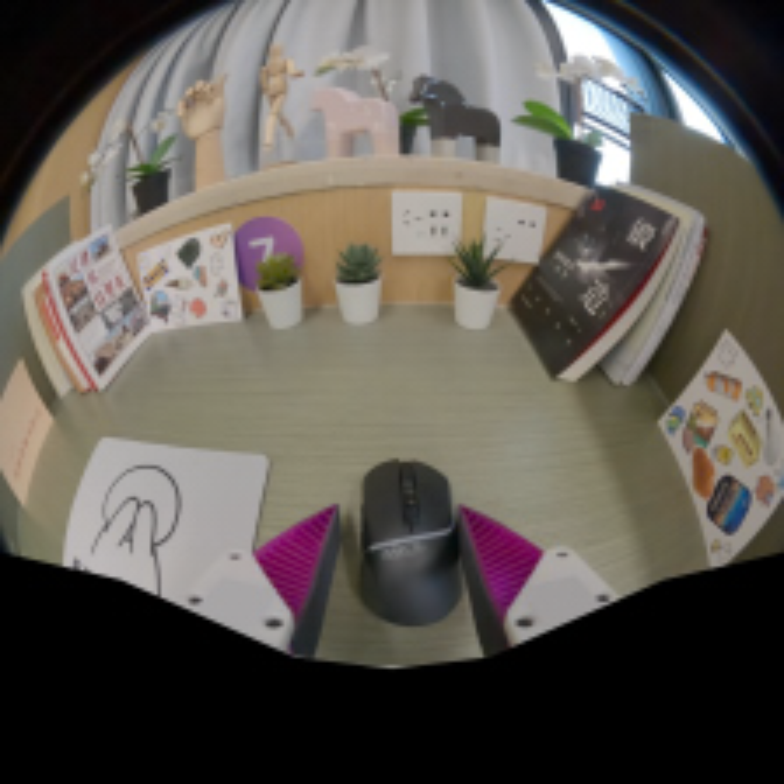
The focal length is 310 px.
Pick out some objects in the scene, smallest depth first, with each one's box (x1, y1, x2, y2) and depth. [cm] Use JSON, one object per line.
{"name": "black book", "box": [511, 186, 679, 382], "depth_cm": 24.3}
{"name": "small potted succulent", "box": [448, 242, 504, 329], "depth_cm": 33.3}
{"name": "white power outlet", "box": [483, 196, 546, 262], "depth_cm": 33.5}
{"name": "white power outlet", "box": [392, 192, 462, 256], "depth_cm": 33.7}
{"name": "small potted succulent", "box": [256, 256, 301, 329], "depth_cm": 34.0}
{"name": "purple round card", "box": [234, 217, 304, 290], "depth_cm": 34.7}
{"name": "small potted succulent", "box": [336, 245, 382, 326], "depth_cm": 34.8}
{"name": "sticker sheet", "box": [136, 224, 242, 332], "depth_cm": 36.3}

